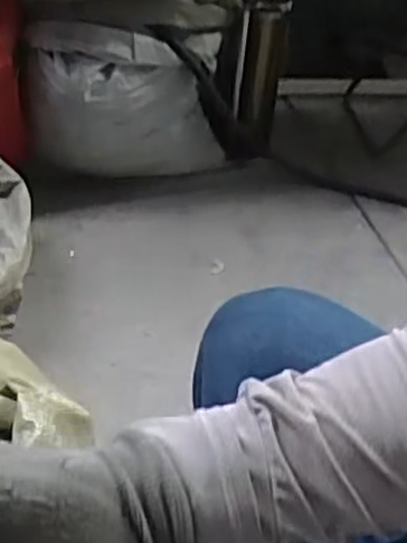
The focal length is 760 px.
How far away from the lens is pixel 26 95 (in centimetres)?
142.8

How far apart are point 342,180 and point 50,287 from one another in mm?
698

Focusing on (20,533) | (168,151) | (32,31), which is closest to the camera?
(20,533)

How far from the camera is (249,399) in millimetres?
404

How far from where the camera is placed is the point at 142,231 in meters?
1.476

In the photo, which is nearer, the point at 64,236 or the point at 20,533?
the point at 20,533

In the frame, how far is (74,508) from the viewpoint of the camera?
337 mm

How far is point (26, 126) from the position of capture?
1475 millimetres

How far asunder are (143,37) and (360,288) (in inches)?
24.30

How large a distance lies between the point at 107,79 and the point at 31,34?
0.558 feet

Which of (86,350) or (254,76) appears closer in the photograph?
(86,350)

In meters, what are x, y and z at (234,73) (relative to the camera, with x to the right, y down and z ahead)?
(0.067, -0.431, 1.643)

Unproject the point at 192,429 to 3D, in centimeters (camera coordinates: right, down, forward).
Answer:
(-0.6, 7.8, 38.9)

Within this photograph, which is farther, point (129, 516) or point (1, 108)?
point (1, 108)

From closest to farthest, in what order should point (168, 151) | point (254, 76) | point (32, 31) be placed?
point (32, 31)
point (168, 151)
point (254, 76)

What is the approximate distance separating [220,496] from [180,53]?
1222 mm

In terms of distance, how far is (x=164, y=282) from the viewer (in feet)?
4.960

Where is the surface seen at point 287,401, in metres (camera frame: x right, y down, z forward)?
(0.042, 0.066, 0.404)

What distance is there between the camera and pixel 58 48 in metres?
1.393

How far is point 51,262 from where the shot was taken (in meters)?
1.423

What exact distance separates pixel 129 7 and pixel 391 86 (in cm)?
95.4

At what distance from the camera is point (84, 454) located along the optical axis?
0.356 meters

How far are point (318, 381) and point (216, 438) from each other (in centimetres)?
6.4
